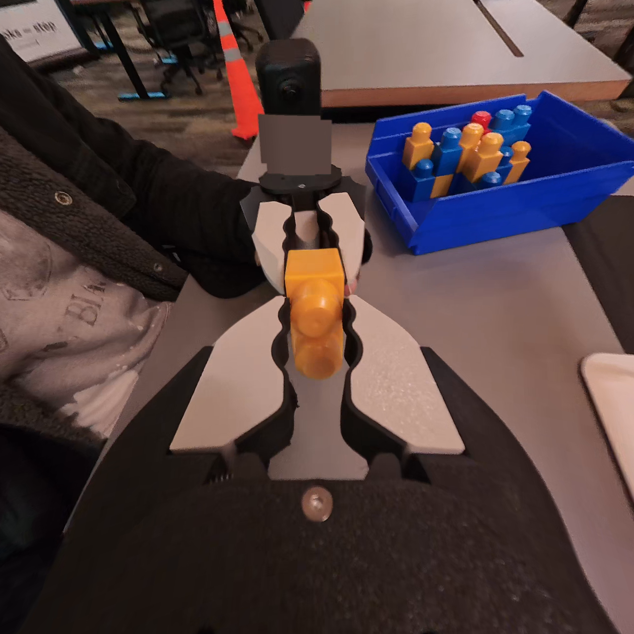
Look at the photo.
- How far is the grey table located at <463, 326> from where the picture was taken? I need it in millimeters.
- About 329mm.
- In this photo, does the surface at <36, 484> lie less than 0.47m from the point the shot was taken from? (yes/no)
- Yes.
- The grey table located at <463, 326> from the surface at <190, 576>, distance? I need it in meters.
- About 0.352m.
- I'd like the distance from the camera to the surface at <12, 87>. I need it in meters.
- About 0.250m.
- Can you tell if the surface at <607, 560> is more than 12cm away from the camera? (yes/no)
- Yes.
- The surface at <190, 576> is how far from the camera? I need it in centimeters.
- About 4.1cm.
